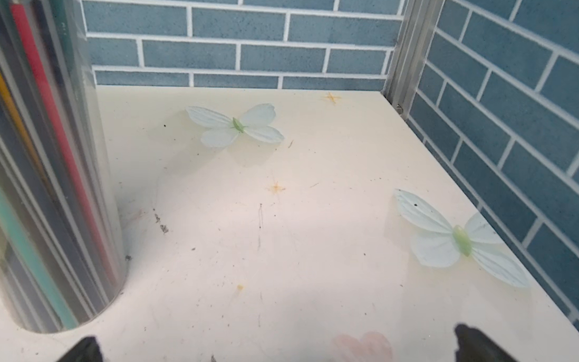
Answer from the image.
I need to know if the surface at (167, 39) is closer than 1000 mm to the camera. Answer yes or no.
yes
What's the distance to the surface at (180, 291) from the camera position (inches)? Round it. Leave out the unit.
9
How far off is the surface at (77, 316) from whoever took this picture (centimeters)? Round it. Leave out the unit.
21
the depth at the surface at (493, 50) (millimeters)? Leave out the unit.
396
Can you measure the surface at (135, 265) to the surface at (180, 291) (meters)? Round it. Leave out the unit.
0.04
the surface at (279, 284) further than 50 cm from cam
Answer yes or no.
no
